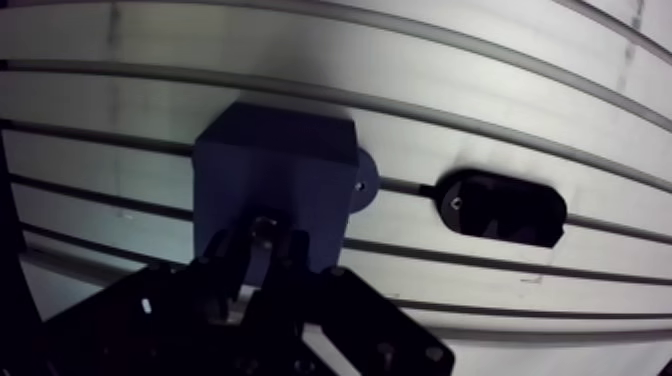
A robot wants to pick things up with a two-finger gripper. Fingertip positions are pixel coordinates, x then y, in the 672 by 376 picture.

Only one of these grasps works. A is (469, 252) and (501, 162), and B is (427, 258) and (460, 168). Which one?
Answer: A

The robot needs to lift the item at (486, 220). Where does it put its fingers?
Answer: [[493, 245], [519, 162]]

